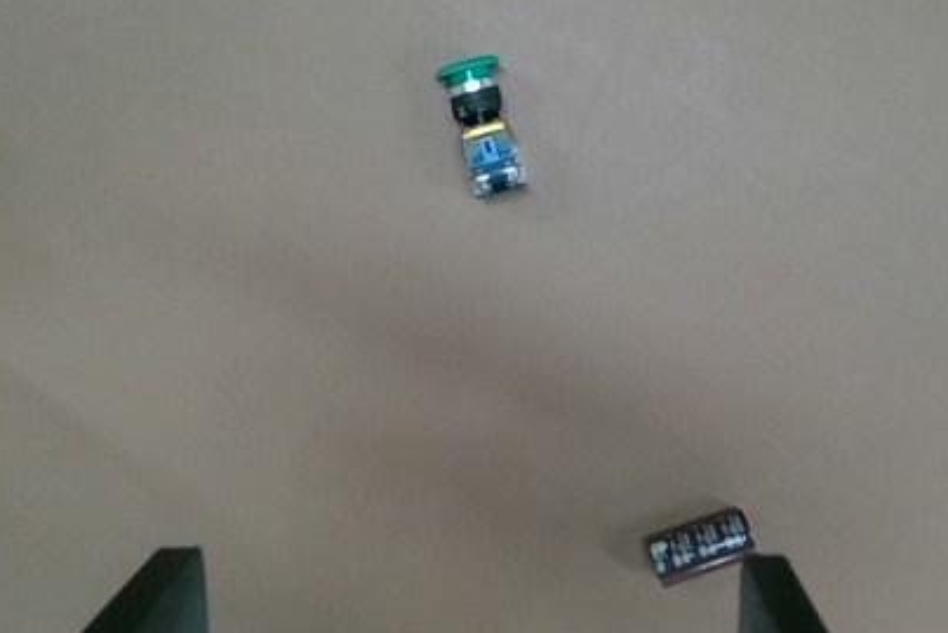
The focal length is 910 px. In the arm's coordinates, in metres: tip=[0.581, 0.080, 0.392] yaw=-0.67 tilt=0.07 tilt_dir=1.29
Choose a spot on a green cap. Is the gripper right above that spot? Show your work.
Green cap: pixel (476, 67)
Going straight down, the gripper lands at: (535, 308)
Gap right in the picture ≈ -0.032 m
Gap up in the picture ≈ 0.142 m
Picture right, in the arm's axes = (cos(yaw), sin(yaw)) = (cos(-0.67), sin(-0.67)) = (0.784, -0.621)
Picture up, in the arm's axes = (-sin(yaw), cos(yaw)) = (0.621, 0.784)
Move = gap right · picture right + gap up · picture up = -0.032 · (0.784, -0.621) + 0.142 · (0.621, 0.784) = (0.063, 0.131) m
New position = tip + move = (0.581, 0.080) + (0.063, 0.131) = (0.644, 0.211) m
Length of the move = √(0.063² + 0.131²) = 0.145 m
Lined up (within 0.02 m)? 0.145 ≥ 0.02, so no
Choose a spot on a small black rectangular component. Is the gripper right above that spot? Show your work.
Small black rectangular component: pixel (702, 547)
Going straight down, the gripper lands at: (535, 308)
Gap right in the picture ≈ 0.099 m
Gap up in the picture ≈ -0.142 m
Picture right, in the arm's axes = (cos(yaw), sin(yaw)) = (cos(-0.67), sin(-0.67)) = (0.784, -0.621)
Picture up, in the arm's axes = (-sin(yaw), cos(yaw)) = (0.621, 0.784)
Move = gap right · picture right + gap up · picture up = 0.099 · (0.784, -0.621) + (-0.142) · (0.621, 0.784) = (-0.011, -0.173) m
New position = tip + move = (0.581, 0.080) + (-0.011, -0.173) = (0.570, -0.093) m
Length of the move = √((-0.011)² + (-0.173)²) = 0.173 m
Lined up (within 0.02 m)? 0.173 ≥ 0.02, so no
